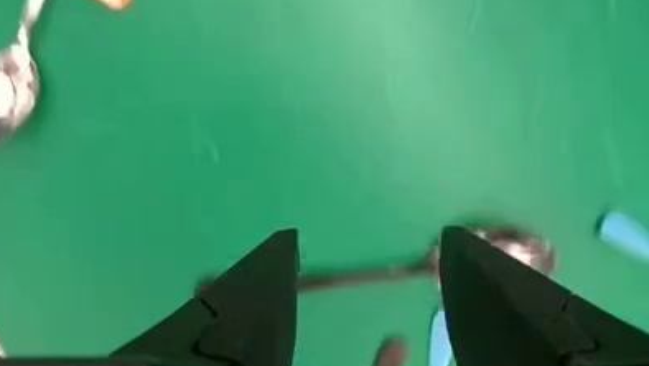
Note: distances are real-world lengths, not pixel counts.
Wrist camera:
Quick check: how far is the spot at pixel (424, 213) from the spot at pixel (322, 18)?
131 mm
Please report the distance between the lens and the spot at pixel (424, 213).
327 mm
Depth order question: does the spot at pixel (132, 305) come after the spot at pixel (549, 286) going away from the camera? (Y/N)
Y
How far into the scene is the spot at pixel (425, 28), counting from the camera?
315 mm
If I drew a straight line from the spot at pixel (305, 137) to the spot at pixel (407, 254), how long would it be?
95 mm
What's the z-distance of the spot at pixel (322, 18) from the camera?
307 mm
Find the depth of the spot at pixel (305, 137).
314 mm
For this image, determine the depth of the spot at pixel (407, 254).
329 mm
